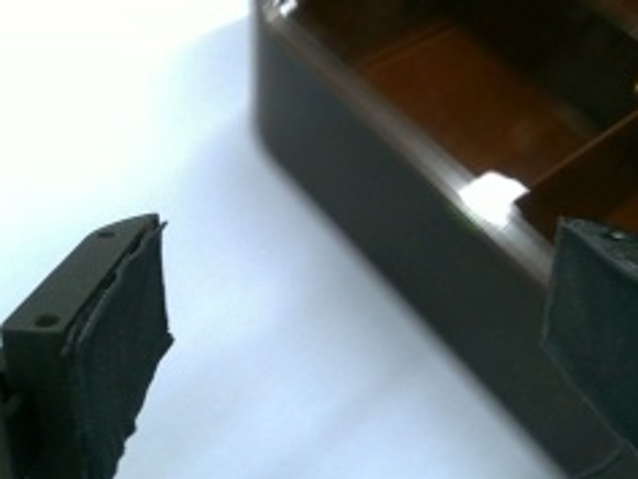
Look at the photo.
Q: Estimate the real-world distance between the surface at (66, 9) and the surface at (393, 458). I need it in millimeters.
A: 252
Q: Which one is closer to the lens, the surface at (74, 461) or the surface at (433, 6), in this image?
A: surface at (74, 461)
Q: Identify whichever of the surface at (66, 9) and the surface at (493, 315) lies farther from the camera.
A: surface at (66, 9)
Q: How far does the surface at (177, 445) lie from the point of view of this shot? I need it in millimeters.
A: 175
